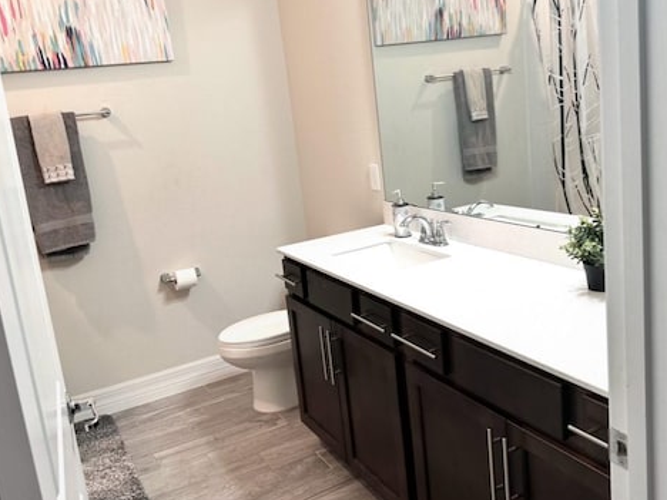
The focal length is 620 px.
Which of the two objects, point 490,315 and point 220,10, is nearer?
point 490,315

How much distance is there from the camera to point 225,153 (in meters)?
2.66

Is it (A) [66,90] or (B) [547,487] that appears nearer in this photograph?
(B) [547,487]

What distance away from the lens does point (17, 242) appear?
809mm

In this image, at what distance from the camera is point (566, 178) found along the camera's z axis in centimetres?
185

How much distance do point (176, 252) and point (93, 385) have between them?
2.05 ft

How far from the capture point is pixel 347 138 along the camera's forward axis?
102 inches

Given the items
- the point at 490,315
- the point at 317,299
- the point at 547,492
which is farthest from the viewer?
the point at 317,299

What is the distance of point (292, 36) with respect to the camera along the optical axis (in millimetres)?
2586

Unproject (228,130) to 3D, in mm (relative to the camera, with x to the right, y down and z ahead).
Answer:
(-445, -510, 2641)

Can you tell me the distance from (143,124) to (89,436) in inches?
48.6

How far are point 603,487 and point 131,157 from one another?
7.16 ft

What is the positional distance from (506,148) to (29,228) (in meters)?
1.49

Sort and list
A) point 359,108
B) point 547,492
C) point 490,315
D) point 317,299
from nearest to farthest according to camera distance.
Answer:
point 547,492 → point 490,315 → point 317,299 → point 359,108

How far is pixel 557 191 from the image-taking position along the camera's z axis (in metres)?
1.89

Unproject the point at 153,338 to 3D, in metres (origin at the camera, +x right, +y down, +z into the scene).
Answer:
(-0.77, 0.37, 2.69)

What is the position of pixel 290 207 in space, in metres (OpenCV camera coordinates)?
(-0.19, -0.19, 2.77)

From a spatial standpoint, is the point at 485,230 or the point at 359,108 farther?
the point at 359,108

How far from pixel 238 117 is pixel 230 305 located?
0.82 m

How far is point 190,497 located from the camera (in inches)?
38.8

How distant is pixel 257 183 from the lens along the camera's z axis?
2700 millimetres

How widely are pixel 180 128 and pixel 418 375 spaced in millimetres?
1534

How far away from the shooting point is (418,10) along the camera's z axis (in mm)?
2269
